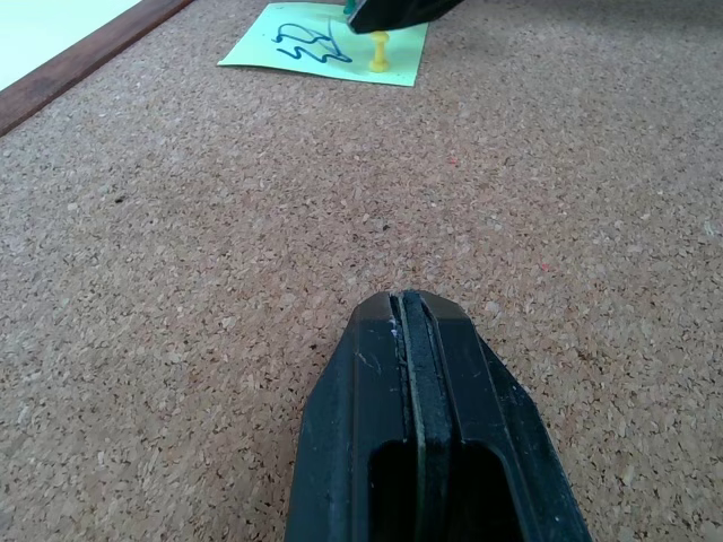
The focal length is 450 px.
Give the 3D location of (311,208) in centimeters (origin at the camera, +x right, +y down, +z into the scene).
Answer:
(-1.4, -1.9, 13.0)

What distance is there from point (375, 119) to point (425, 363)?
10.7 centimetres

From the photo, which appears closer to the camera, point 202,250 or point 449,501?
point 449,501

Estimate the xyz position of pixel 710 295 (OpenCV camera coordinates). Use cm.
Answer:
(8.9, 0.6, 11.1)

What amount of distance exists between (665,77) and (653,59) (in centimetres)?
1.3

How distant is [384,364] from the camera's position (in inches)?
2.77

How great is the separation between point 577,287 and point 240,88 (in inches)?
5.28

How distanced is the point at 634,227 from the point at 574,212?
0.017 metres

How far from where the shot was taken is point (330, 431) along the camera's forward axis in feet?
0.208

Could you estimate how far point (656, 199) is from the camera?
0.430 feet

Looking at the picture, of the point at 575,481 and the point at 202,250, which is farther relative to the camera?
the point at 202,250

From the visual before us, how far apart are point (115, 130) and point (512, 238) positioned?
0.135m

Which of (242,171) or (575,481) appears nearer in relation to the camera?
(575,481)

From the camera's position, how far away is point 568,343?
10.4cm

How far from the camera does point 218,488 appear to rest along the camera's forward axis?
87 mm

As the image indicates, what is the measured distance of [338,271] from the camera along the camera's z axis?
0.117 m

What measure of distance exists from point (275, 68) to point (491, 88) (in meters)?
0.083

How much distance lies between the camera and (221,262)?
0.119 m

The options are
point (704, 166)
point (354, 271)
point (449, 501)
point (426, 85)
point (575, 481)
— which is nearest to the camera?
point (449, 501)

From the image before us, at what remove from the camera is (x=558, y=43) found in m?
0.182

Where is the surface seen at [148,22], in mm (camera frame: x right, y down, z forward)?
(-92, -110, 192)

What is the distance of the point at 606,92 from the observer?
16.2cm

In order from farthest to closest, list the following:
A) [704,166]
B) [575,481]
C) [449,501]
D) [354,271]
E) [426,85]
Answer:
[426,85] → [704,166] → [354,271] → [575,481] → [449,501]
